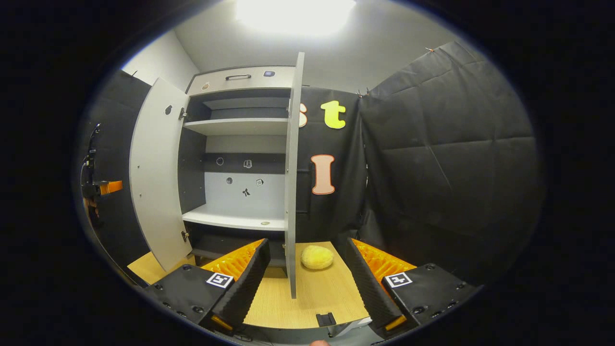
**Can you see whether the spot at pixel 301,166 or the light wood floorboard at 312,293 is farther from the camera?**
The farther one is the spot at pixel 301,166.

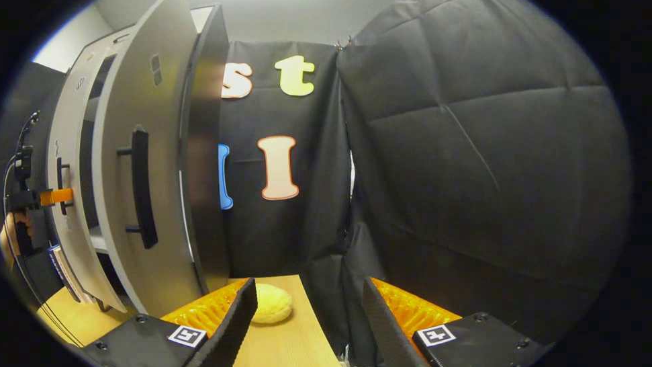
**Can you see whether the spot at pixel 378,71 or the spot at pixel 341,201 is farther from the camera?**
The farther one is the spot at pixel 341,201.

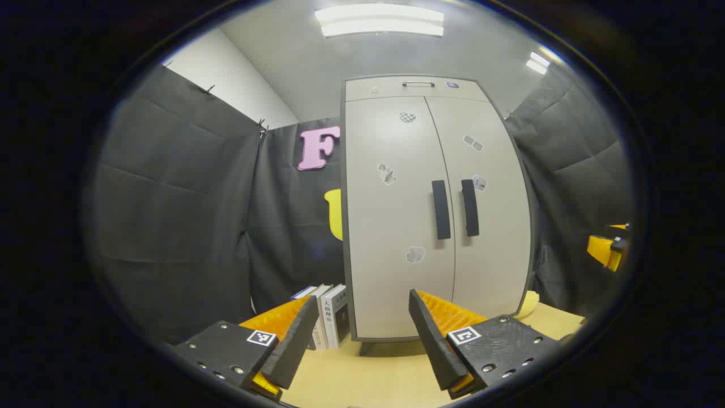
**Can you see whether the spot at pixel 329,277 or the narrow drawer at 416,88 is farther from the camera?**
The farther one is the spot at pixel 329,277.

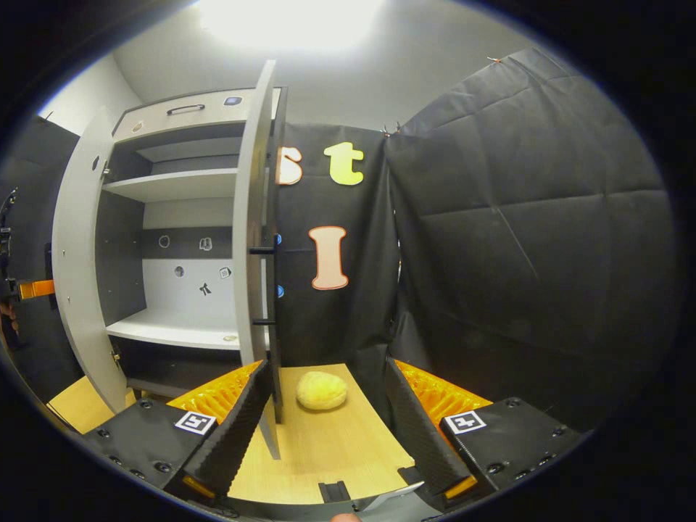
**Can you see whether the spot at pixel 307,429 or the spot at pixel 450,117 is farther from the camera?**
The farther one is the spot at pixel 450,117.

